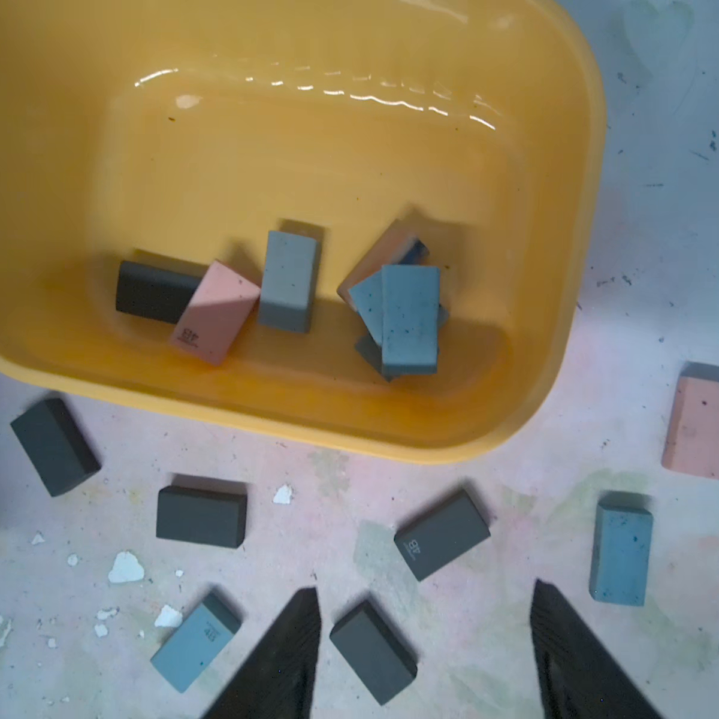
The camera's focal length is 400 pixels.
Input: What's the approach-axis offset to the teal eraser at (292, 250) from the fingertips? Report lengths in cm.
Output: Roughly 14.0 centimeters
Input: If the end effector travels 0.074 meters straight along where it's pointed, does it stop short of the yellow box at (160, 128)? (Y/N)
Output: Y
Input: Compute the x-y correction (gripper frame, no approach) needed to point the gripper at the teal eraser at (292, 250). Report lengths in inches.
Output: Left 2.4 inches, then up 1.9 inches
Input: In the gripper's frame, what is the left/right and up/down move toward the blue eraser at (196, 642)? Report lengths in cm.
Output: Left 11.8 centimeters, then down 13.1 centimeters
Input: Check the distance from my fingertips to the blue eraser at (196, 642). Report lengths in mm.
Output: Roughly 190 millimeters
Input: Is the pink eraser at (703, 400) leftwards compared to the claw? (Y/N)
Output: N
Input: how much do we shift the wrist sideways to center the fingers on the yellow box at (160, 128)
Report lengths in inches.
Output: Left 5.3 inches
